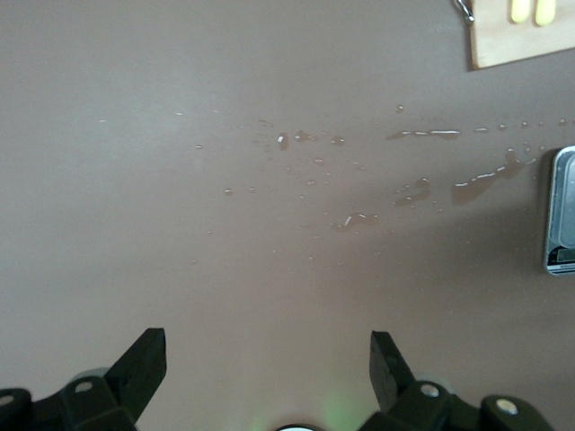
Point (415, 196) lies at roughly 0.540 m from the camera.
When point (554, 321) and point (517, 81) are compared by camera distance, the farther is point (554, 321).
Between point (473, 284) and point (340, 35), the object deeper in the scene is point (473, 284).
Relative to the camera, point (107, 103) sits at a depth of 0.506 m.
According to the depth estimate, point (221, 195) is 0.543 m from the camera.
